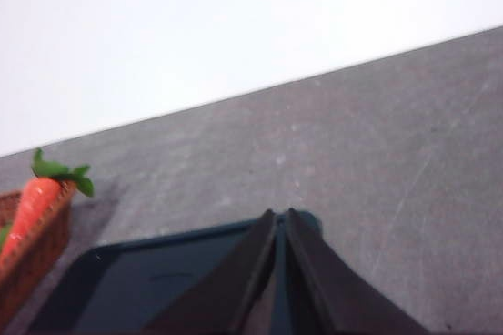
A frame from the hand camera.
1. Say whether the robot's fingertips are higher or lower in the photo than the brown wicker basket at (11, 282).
Higher.
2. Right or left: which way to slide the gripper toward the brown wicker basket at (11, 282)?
Left.
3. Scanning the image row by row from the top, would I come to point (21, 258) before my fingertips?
No.
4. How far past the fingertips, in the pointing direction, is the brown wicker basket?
20 cm.
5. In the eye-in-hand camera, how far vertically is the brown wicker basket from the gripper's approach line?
Down by 21 cm.
